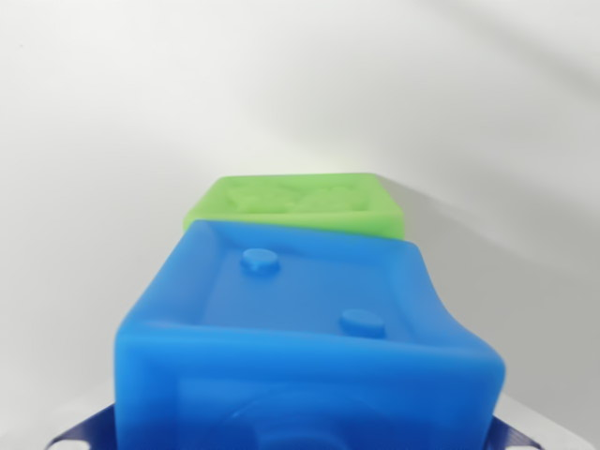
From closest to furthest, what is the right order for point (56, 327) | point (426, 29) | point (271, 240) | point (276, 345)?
point (276, 345) < point (271, 240) < point (426, 29) < point (56, 327)

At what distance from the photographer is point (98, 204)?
0.522 feet

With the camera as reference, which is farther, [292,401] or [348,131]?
[348,131]

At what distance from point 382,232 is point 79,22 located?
4.38 inches

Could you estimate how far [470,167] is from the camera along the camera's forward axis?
0.511ft

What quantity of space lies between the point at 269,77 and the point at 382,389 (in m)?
0.11

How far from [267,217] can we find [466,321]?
0.10 metres

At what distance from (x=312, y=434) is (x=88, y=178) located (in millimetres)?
121

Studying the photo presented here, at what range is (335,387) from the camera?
7.0 centimetres

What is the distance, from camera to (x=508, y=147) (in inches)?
6.07

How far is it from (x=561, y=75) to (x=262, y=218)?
10.7cm

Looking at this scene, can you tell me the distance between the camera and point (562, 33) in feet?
0.47

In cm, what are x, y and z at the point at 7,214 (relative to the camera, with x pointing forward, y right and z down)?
(16.0, -10.0, -0.4)

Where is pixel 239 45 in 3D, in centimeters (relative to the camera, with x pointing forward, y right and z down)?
(14.5, -2.1, -5.5)

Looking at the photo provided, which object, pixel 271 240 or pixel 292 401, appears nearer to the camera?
pixel 292 401

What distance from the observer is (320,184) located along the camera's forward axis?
14.6cm

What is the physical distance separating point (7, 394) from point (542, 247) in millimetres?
201

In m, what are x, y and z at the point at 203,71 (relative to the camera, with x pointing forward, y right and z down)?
(0.147, -0.032, -0.048)

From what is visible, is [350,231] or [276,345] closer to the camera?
[276,345]

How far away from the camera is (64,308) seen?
169 mm

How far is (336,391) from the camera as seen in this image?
70 mm

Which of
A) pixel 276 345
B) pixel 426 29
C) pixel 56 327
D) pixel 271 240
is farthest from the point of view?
pixel 56 327

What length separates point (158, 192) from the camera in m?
0.16
